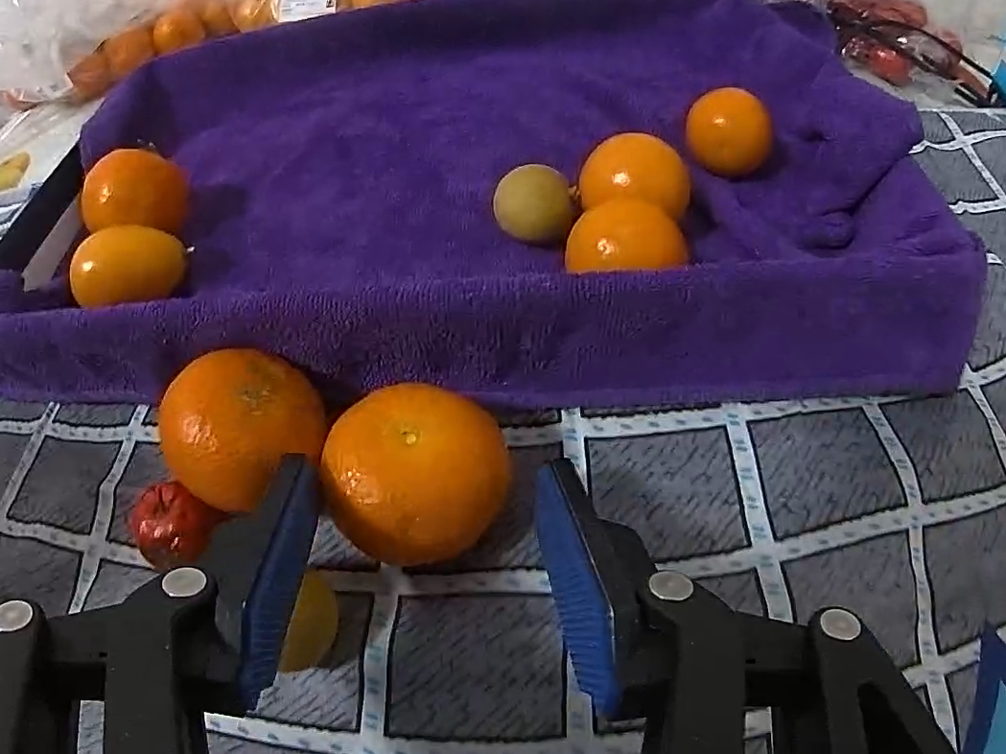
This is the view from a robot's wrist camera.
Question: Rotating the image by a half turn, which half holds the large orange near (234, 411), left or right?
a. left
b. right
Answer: b

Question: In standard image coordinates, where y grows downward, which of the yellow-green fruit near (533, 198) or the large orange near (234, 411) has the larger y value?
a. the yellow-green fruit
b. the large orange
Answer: b

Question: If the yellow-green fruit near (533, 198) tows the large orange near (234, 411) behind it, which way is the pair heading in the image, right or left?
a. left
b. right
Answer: b

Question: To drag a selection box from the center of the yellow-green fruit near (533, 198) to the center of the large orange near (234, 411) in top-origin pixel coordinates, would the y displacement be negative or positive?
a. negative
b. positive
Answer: b

